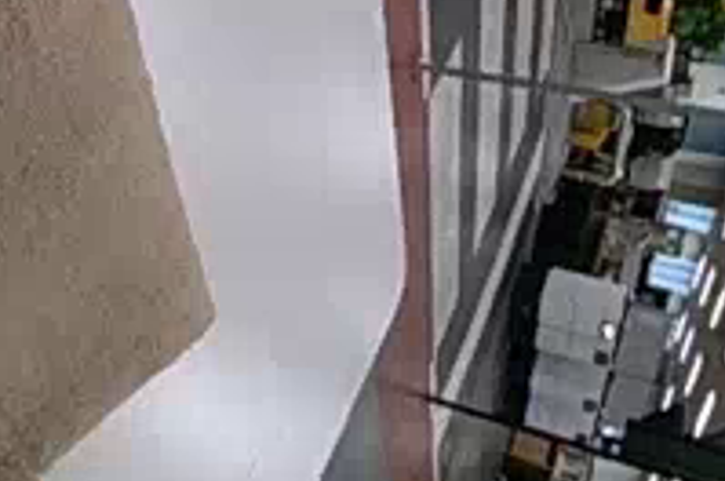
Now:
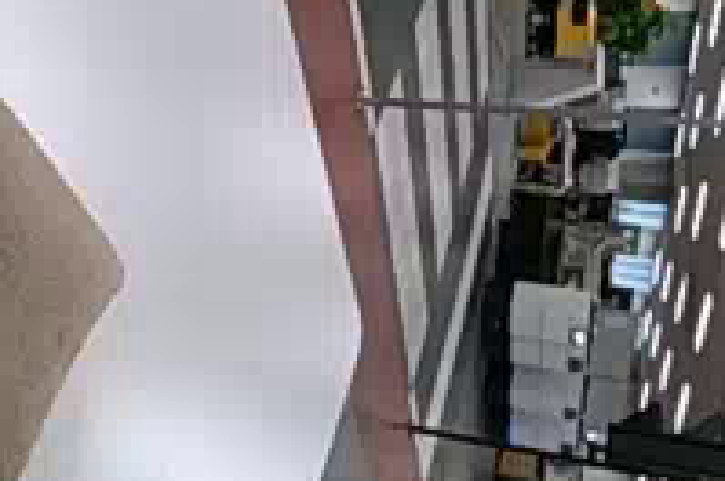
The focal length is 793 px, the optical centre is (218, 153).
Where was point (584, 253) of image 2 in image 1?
[625, 247]
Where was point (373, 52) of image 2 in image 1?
[436, 20]
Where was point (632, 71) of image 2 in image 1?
[701, 68]
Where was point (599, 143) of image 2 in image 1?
[656, 139]
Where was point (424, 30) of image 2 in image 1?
[491, 4]
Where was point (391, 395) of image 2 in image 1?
[413, 364]
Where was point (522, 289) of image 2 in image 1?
[557, 276]
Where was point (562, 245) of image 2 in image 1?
[603, 237]
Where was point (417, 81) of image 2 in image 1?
[477, 54]
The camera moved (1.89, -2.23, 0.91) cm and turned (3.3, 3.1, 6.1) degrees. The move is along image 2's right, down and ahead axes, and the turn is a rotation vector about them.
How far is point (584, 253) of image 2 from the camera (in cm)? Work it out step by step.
Same point in image 1: (625, 247)
Lens distortion: small
Without the rotation = (625, 247) rotated by (-3.3, -3.1, -6.1) degrees = (585, 250)
Shift in y = 250 - 253 = -3 px, too small to triangulate
Estimated depth ~ 789.2 cm
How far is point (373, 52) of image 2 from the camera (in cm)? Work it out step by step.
Same point in image 1: (436, 20)
Lens distortion: small
Without the rotation = (436, 20) rotated by (-3.3, -3.1, -6.1) degrees = (376, 48)
Shift in y = 48 - 52 = -4 px, too small to triangulate
Estimated depth ~ 371.7 cm
